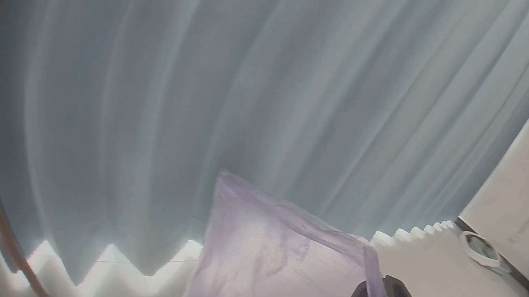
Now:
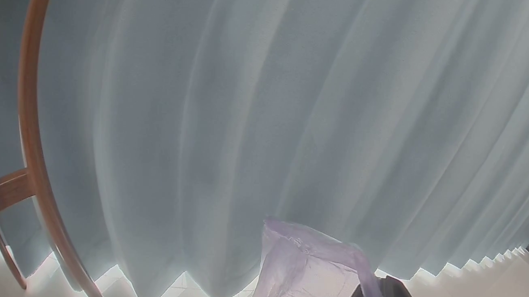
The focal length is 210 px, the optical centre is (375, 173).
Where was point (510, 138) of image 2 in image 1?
[441, 113]
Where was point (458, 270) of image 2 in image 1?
[389, 238]
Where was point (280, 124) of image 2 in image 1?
[209, 75]
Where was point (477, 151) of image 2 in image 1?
[409, 122]
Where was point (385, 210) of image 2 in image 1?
[315, 175]
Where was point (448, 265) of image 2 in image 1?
[378, 233]
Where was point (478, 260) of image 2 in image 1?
[408, 230]
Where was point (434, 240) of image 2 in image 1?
[365, 208]
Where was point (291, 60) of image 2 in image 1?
[228, 8]
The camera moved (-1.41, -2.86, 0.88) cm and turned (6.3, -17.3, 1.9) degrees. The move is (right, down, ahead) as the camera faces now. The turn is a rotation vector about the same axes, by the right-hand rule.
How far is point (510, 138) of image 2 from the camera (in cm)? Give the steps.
In image 1: (441, 113)
Lens distortion: too large to triangulate
Estimated depth ≈ 58.0 cm
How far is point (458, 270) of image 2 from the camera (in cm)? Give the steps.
In image 1: (389, 238)
Lens distortion: too large to triangulate
Estimated depth ≈ 96.3 cm
